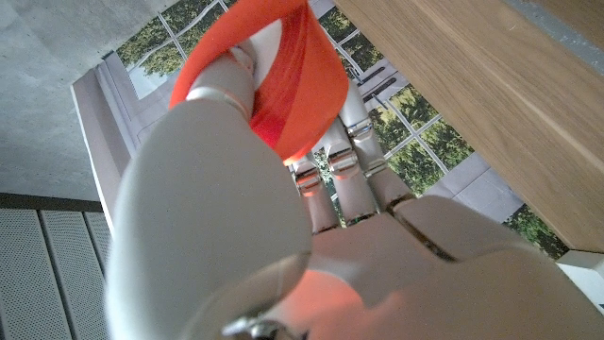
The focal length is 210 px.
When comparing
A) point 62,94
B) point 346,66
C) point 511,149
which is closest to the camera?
point 511,149

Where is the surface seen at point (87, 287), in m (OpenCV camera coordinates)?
(-1.042, 0.509, 1.041)

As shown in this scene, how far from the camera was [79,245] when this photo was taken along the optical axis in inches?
44.43

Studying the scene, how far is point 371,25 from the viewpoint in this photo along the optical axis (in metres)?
0.57

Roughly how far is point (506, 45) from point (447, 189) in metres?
0.28

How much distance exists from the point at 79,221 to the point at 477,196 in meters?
1.83

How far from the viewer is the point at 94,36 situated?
2.494 ft

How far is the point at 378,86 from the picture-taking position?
0.58 metres

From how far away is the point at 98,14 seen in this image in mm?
724

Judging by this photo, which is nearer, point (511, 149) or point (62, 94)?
point (511, 149)

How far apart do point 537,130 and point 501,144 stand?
7.5 centimetres

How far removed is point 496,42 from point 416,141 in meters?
0.23

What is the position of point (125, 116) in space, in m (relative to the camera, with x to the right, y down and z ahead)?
(-0.557, -0.176, 0.683)

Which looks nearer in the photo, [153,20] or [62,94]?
[153,20]

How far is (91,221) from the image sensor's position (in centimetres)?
125.9

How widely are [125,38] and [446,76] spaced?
103.6cm

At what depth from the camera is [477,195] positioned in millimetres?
501

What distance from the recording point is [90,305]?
3.294ft

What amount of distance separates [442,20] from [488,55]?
0.10m

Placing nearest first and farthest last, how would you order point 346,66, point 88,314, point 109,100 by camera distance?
point 346,66 → point 109,100 → point 88,314

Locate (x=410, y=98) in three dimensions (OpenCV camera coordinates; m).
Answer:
(0.303, -0.190, 0.566)

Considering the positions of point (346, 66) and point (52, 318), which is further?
point (52, 318)

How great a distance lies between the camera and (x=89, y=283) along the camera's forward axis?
1.06 m
